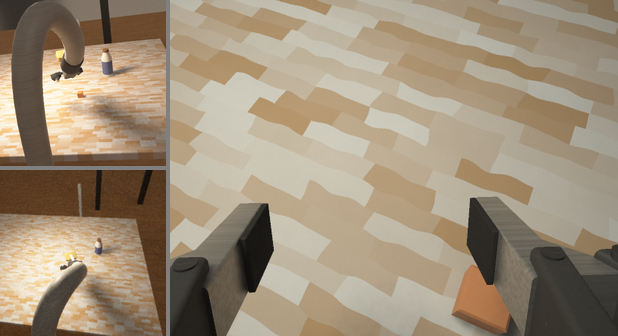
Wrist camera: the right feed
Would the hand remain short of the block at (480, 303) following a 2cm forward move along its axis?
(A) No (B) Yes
(B)
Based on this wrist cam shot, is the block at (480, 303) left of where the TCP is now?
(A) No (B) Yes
(A)
